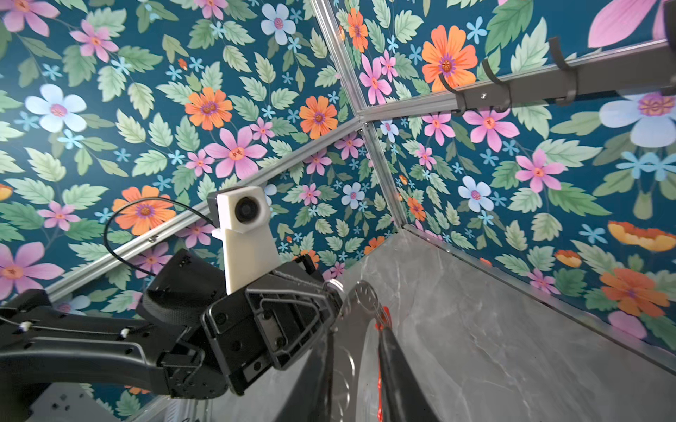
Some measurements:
**Depth-wise, the spot at pixel (292, 294) or the spot at pixel (265, 141): which comes first?**
spot at pixel (292, 294)

**Estimate the camera's range to the spot at pixel (415, 80). (Unit: m) Leave out the unit.**
0.514

**Is the spot at pixel (121, 217) at less than 1 metre from the camera?**
Yep

**For this image, determine the depth of the spot at pixel (229, 79). (Unit: m) Leave out the unit.**
0.605

**What depth would a depth sensor at the camera report for the spot at pixel (137, 179), in m? Leave out the unit.**
0.567

**What distance separates the spot at pixel (75, 254) from the camera, in m? Leave out the unit.**
0.544

